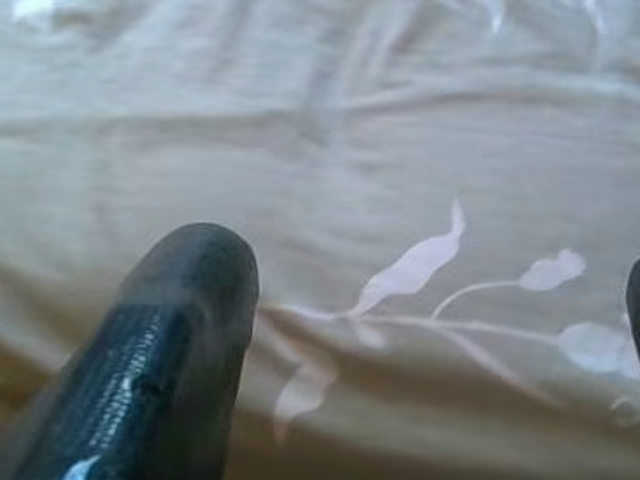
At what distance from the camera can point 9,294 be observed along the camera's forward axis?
0.391 meters

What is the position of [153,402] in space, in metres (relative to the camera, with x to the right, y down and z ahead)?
(-0.014, 0.014, 0.064)

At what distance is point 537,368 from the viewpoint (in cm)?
31.3

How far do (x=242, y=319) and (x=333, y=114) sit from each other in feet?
0.987

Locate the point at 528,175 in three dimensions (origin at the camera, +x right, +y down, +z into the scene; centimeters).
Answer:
(10.5, -3.3, 34.9)

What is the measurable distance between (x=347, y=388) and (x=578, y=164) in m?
0.159

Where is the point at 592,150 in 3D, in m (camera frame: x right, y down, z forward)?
(0.138, -0.046, 0.348)

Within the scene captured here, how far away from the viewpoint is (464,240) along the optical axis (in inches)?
13.51

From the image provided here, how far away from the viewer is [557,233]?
1.094 ft

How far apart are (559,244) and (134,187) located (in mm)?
225

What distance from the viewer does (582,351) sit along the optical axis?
310 millimetres

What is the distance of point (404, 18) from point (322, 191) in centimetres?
11.7

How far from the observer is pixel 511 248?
33.6 centimetres

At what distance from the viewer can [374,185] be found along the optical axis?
14.43 inches

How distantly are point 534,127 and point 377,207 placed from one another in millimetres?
92

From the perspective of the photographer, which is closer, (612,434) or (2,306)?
(612,434)

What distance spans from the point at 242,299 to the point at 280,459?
0.282m

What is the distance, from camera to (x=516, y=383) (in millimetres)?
316

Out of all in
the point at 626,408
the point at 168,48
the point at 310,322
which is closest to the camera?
the point at 626,408

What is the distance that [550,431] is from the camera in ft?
1.025

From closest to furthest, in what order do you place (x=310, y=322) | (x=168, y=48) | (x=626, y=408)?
(x=626, y=408) < (x=310, y=322) < (x=168, y=48)

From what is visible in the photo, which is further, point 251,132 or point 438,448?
point 251,132

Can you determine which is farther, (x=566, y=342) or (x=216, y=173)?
(x=216, y=173)
